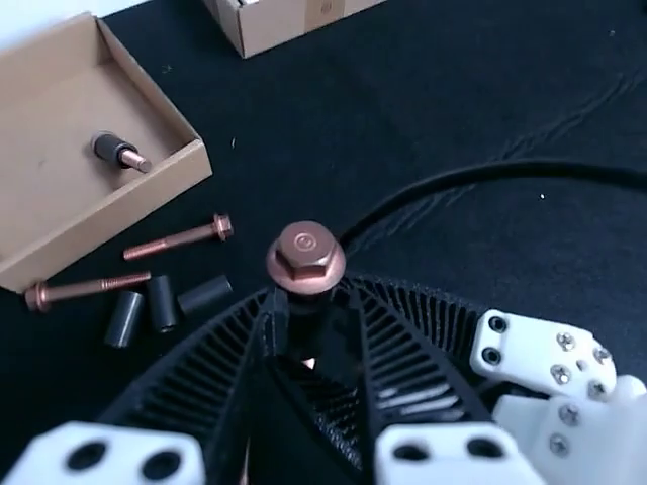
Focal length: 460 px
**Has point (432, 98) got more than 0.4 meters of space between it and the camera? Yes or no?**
no

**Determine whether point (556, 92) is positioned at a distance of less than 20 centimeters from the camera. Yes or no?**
no

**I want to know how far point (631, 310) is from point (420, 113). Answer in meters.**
Estimated: 0.183 meters.

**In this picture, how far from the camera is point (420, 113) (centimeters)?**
Maybe 32.4 centimeters.

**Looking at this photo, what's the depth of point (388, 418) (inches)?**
Around 3.3 inches.

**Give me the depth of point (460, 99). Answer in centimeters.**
Point (460, 99) sits about 33.2 centimeters away.

